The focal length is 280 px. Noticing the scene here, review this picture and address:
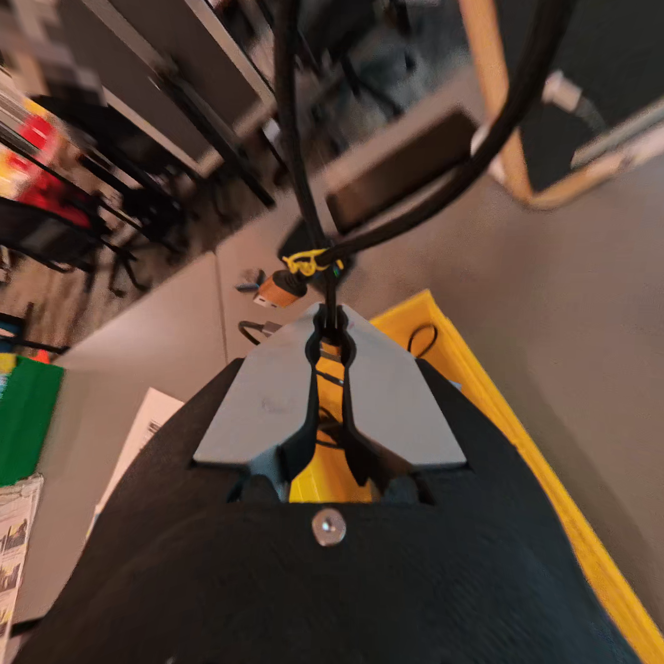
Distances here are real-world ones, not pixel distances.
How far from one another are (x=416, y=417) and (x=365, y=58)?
2.684m

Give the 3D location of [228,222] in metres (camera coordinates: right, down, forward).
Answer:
(-0.757, -0.805, 2.044)

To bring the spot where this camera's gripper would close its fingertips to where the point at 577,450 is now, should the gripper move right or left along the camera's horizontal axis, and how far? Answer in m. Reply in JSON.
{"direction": "right", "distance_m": 0.228}

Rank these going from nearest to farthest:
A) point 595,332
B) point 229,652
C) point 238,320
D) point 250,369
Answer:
point 229,652 < point 250,369 < point 595,332 < point 238,320

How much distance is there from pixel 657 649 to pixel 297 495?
0.244m

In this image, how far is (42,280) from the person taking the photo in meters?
3.526

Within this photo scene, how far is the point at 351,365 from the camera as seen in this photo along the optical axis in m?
0.098

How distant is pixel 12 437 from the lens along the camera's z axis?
64.3 cm

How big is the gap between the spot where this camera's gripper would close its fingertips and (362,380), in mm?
73

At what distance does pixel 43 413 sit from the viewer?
2.319 ft

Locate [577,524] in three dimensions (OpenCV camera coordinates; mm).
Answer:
(159, 125, 181)

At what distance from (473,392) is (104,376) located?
79.3cm

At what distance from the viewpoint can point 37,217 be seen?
5.545ft

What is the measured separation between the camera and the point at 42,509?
0.601m

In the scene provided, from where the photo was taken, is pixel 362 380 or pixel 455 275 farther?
pixel 455 275

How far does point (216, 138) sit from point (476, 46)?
49.8 centimetres

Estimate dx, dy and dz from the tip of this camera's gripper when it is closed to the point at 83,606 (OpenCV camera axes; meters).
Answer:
(-0.038, 0.058, -0.109)

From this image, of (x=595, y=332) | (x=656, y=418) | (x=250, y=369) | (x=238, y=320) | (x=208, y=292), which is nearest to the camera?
(x=250, y=369)

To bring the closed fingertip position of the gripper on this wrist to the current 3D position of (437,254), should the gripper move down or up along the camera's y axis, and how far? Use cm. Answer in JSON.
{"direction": "up", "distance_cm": 9.3}

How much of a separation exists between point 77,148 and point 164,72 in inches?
82.38

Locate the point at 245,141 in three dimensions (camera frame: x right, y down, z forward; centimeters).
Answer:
(-69.7, -152.2, 223.1)

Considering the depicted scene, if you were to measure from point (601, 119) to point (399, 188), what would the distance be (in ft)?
0.834

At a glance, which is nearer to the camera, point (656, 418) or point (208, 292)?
point (656, 418)

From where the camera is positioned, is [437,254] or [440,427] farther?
[437,254]

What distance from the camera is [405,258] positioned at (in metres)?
0.406

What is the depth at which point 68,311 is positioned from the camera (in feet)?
9.302

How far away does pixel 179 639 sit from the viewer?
0.038 meters
